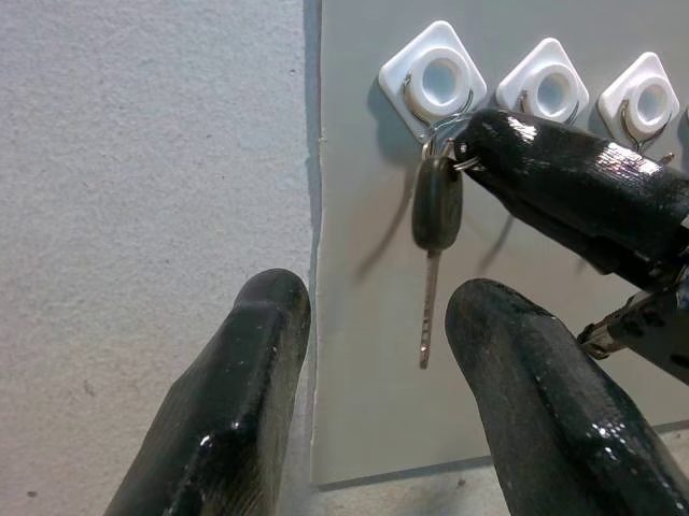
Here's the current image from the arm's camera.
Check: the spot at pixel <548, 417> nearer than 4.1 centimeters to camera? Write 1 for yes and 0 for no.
0
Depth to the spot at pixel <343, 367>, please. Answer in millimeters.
Roughly 219 millimeters.
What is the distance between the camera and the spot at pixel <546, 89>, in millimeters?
Maybe 207 millimeters.
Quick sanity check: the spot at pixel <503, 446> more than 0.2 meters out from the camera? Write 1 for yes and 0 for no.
0
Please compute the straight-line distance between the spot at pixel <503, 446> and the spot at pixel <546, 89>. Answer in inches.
Just about 7.3 inches.
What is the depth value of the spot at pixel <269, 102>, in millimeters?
Roughly 183 millimeters from the viewpoint.
